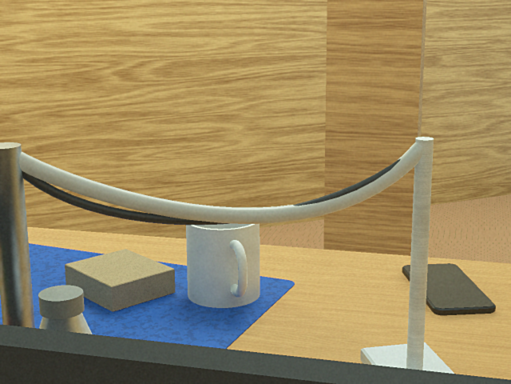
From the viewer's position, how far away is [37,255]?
110.6 cm

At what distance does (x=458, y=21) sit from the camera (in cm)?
401.0

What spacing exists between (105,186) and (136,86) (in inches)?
112.27

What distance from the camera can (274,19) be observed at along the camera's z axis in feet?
11.896

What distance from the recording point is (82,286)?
0.958m

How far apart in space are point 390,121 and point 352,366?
7.109ft

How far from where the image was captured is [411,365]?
0.743 metres

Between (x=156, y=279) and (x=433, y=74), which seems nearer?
(x=156, y=279)

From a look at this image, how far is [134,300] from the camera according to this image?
36.76 inches

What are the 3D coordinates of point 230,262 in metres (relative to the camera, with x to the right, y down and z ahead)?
(-0.027, 0.076, 0.915)

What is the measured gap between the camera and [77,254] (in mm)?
1108

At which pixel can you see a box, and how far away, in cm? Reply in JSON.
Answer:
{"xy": [120, 279], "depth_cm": 93.0}

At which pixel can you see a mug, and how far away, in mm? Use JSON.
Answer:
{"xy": [223, 264], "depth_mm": 915}

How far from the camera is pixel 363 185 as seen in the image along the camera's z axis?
694 mm

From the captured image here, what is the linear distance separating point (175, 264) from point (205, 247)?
16.5 centimetres

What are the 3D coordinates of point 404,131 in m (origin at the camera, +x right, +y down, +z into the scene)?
(0.435, -0.176, 2.458)

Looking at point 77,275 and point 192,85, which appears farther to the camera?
point 192,85

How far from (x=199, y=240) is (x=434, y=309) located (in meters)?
0.265

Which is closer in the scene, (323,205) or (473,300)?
(323,205)
